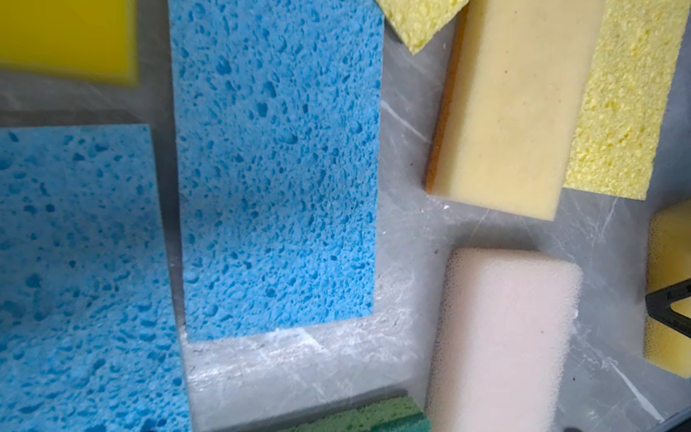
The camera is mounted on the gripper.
When you look at this picture and think about how far things are from the camera, which would you say is nearer, the spot near <503, 362> or pixel <268, 218>? -> pixel <268, 218>
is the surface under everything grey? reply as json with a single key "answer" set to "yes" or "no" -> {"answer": "yes"}
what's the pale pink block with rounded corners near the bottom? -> a sponge
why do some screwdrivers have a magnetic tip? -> so the tip can hold steel screws in place while you're positioning them.
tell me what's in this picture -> several sponges in blue, yellow, cream, pale pink and green are spread out on a grey marbled surface.
